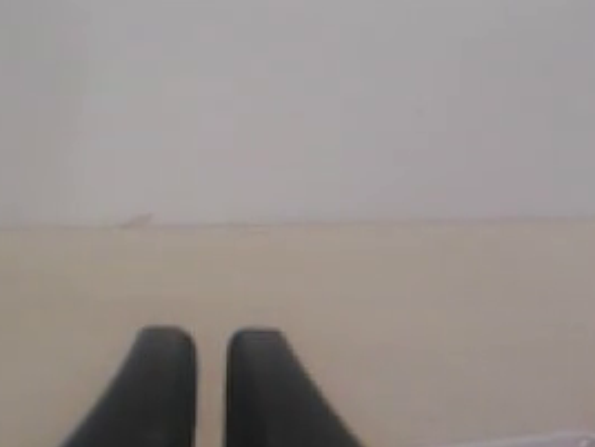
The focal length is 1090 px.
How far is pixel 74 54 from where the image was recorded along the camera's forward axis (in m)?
0.65

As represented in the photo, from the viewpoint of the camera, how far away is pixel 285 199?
30.85 inches

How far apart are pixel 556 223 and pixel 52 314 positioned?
0.47m

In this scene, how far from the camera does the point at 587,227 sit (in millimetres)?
943

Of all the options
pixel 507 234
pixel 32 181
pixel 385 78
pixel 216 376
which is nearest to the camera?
pixel 216 376

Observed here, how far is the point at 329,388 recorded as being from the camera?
63.5cm

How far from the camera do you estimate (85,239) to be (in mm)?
711

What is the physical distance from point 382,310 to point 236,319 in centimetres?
10.9

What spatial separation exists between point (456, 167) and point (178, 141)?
0.23 m

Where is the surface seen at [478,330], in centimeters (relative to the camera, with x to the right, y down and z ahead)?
(11.9, 7.0, 73.9)

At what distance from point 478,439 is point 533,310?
17.8 centimetres

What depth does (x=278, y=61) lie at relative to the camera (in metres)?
0.71

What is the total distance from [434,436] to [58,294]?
0.23 m

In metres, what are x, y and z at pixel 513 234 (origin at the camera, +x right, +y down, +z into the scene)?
(0.172, 0.008, 0.888)

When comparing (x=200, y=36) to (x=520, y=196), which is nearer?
(x=200, y=36)

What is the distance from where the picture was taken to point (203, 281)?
702 millimetres

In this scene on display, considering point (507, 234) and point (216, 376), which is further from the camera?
point (507, 234)

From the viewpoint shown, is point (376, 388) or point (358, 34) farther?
point (358, 34)

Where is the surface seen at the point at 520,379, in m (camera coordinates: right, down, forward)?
(0.138, 0.096, 0.700)

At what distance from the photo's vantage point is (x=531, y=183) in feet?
2.91

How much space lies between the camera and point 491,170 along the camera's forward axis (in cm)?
85.8

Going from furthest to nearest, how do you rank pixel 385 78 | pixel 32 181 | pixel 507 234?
pixel 507 234
pixel 385 78
pixel 32 181

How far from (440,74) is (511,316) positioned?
176 millimetres
